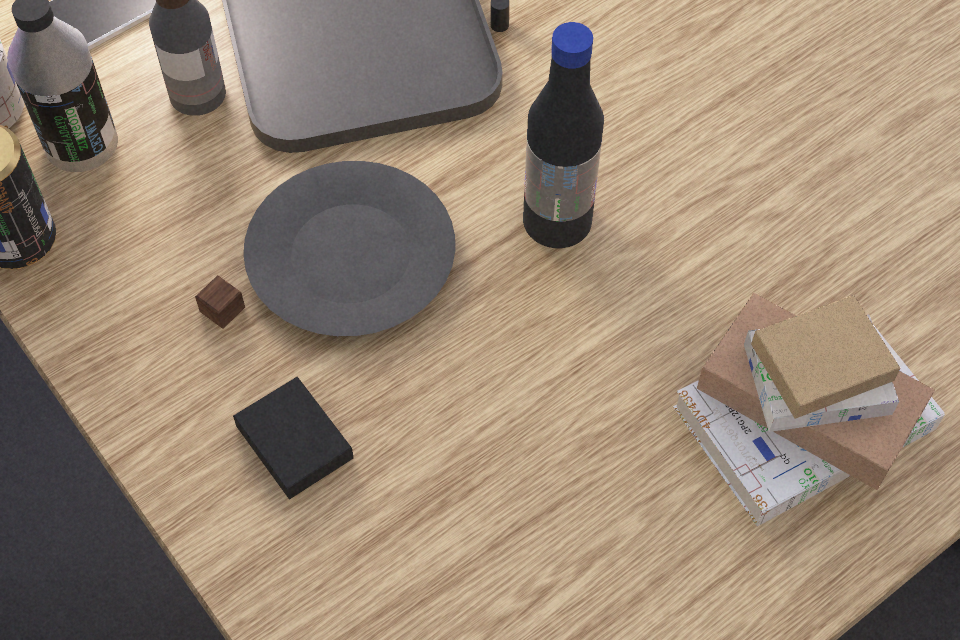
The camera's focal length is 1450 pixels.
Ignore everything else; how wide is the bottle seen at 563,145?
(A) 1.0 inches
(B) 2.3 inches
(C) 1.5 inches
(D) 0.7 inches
B
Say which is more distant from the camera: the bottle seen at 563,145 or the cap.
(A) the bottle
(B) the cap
B
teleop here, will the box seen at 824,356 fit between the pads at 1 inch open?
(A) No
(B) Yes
A
